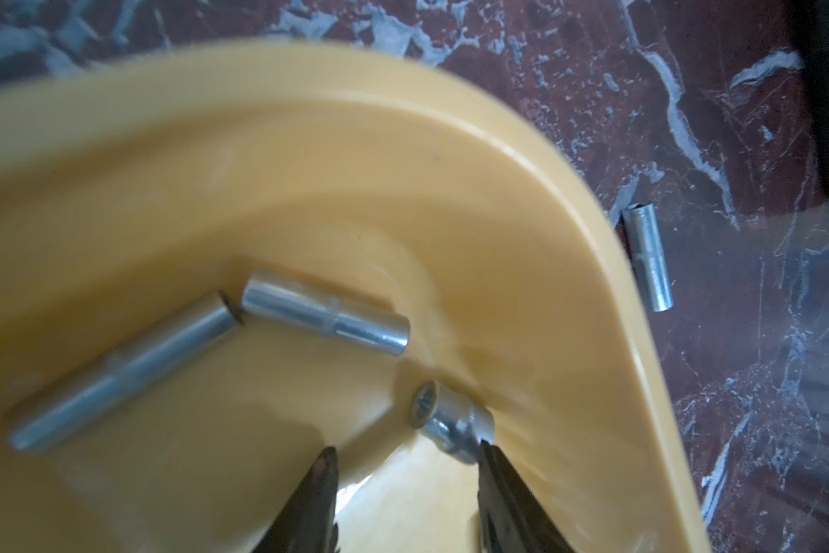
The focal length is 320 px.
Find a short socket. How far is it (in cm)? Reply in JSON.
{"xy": [457, 421], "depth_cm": 9.8}
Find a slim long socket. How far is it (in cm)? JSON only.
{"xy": [119, 370], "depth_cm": 7.1}
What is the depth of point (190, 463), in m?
0.085
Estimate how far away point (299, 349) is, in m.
0.094
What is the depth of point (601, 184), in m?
0.143
